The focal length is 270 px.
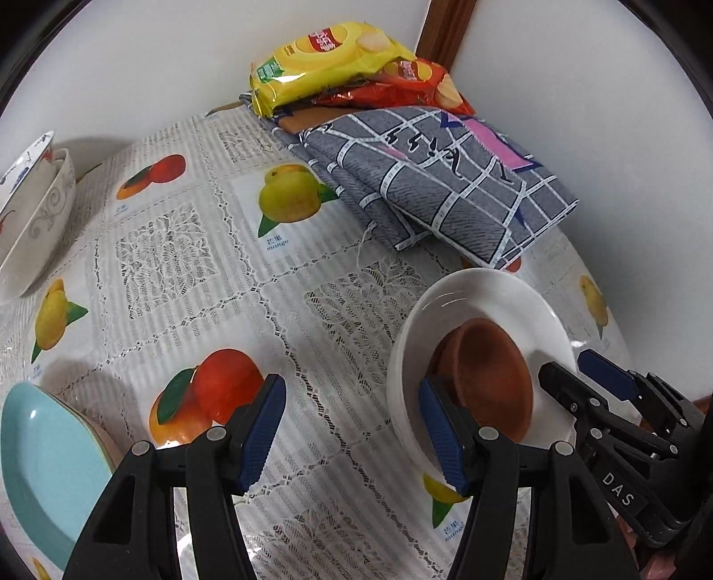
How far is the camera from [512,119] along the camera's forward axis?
1.071 ft

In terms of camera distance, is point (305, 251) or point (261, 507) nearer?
point (261, 507)

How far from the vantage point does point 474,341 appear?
13.4 cm

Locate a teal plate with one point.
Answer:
(45, 464)

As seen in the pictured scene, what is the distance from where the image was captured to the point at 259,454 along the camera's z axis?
0.078 metres

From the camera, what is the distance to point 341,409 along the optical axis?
0.503ft

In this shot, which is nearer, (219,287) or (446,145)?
(219,287)

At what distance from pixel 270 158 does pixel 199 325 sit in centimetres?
17.1

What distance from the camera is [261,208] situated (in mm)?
199

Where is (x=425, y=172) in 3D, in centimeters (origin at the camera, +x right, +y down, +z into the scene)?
(5.0, -9.4, 16.6)

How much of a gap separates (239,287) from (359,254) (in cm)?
8.7

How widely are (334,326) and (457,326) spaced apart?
0.074 m

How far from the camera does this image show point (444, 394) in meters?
0.098

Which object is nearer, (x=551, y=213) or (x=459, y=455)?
(x=459, y=455)

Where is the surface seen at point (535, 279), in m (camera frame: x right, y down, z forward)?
(0.176, -0.030, 0.219)

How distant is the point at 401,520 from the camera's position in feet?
0.426

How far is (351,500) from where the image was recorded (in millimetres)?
133

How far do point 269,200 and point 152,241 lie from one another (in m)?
0.104
